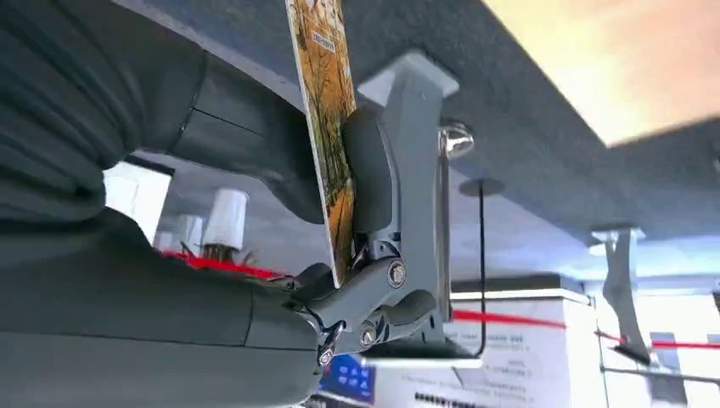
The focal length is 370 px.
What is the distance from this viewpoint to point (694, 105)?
37.2cm

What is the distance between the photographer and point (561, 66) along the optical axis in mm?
333

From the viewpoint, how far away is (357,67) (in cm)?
147.3

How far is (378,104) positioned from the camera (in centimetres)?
162.3

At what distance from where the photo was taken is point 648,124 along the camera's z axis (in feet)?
1.325

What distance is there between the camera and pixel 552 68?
13.17 inches
